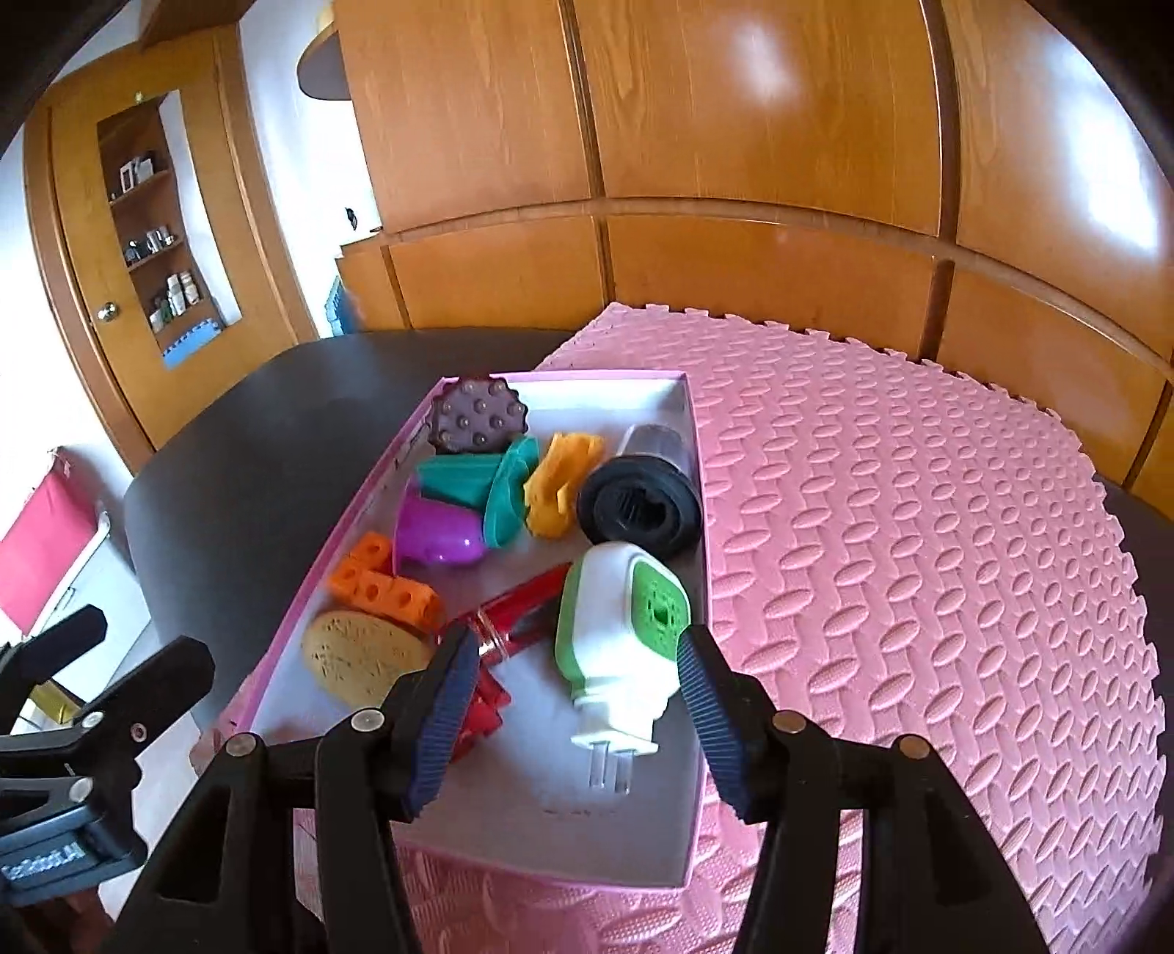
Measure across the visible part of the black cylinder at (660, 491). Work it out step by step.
Real size ≈ 5.0 cm
Edge pixels: (590, 474), (700, 502)
Apparent size = √((700 − 590)² + (502 − 474)²) = 114 px
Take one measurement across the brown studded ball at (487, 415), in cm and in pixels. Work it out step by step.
Real size ≈ 6.0 cm
Edge pixels: (428, 416), (526, 415)
Apparent size = √((526 − 428)² + (416 − 415)²) = 98 px
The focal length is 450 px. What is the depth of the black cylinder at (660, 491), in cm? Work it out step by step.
Distance from the camera = focal length × real size ÷ apparent size = 450 × 5.0 ÷ 114 = 19.7 cm
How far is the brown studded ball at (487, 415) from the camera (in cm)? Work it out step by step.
Distance from the camera = focal length × real size ÷ apparent size = 450 × 6.0 ÷ 98 = 27.6 cm
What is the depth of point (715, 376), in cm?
34.5
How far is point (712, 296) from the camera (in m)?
0.443
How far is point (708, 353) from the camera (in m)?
0.377
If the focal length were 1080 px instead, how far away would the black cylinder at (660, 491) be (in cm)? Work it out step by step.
Distance from the camera = focal length × real size ÷ apparent size = 1080 × 5.0 ÷ 114 = 47.4 cm
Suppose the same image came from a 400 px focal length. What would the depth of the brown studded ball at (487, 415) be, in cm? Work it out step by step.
Distance from the camera = focal length × real size ÷ apparent size = 400 × 6.0 ÷ 98 = 24.5 cm
